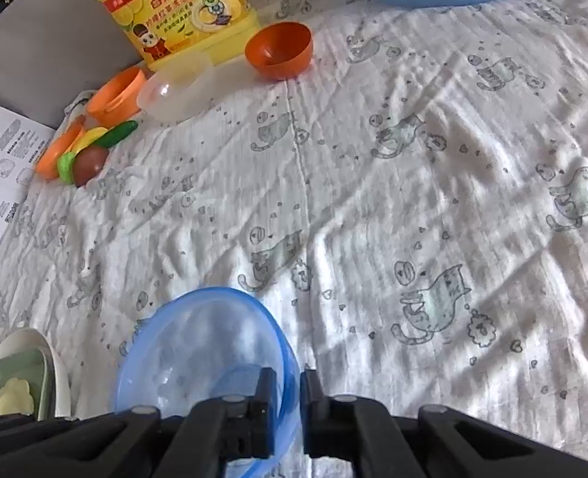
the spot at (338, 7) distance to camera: 0.414 m
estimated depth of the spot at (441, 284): 0.200 m
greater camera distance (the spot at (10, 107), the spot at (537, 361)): the spot at (10, 107)
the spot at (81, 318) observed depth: 0.301 m
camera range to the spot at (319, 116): 0.321 m
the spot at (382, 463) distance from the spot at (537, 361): 0.134 m
